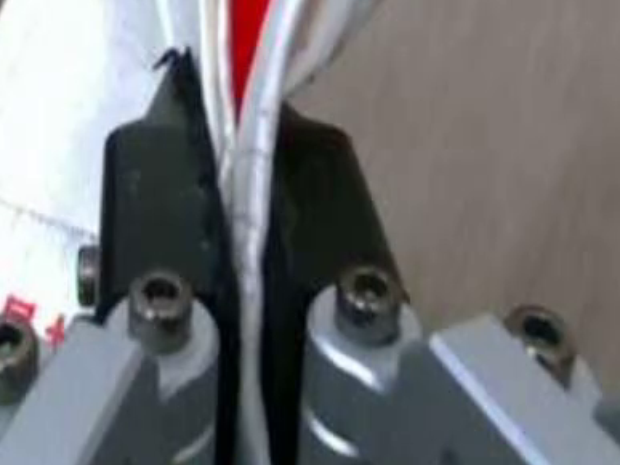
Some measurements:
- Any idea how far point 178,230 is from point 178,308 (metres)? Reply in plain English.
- Best guess: 0.013 m.
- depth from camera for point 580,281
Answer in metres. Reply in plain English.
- The depth is 0.272 m.
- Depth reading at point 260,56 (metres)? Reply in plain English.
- I'd say 0.111 m.
